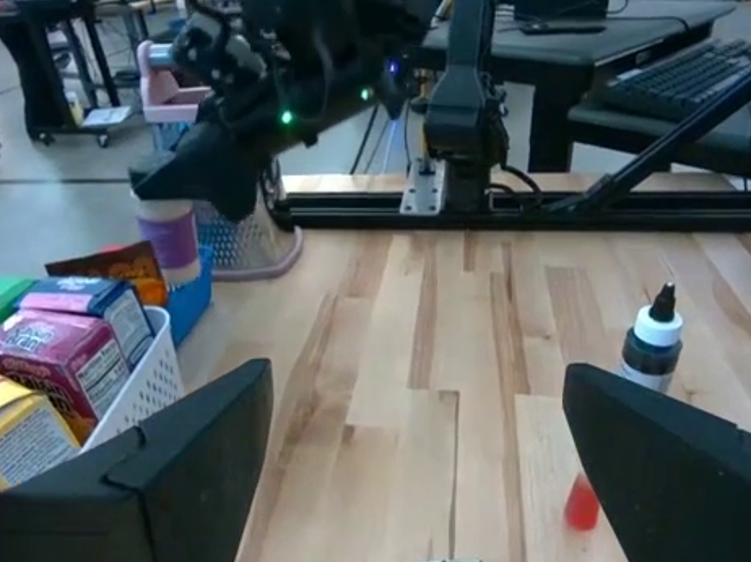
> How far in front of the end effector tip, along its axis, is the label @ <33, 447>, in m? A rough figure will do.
Still 0.13 m.
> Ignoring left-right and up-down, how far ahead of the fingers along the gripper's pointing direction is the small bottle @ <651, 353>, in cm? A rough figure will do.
I'd say 22 cm.
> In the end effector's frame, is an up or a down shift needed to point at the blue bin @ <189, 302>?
You'd move down.
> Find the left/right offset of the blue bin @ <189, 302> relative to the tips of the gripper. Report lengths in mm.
Just about 190 mm left.
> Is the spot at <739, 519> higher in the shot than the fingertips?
No.
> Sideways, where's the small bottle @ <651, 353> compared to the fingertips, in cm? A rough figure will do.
That's 17 cm right.
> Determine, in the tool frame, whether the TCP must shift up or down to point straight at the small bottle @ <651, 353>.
Move the gripper down.
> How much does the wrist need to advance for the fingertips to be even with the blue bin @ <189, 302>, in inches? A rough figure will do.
Approx. 15 in.
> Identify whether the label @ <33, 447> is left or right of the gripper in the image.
Looks like left.
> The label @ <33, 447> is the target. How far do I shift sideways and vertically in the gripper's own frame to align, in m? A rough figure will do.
The gripper should go 0.19 m left and 0.11 m down.
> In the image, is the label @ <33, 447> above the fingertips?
No.
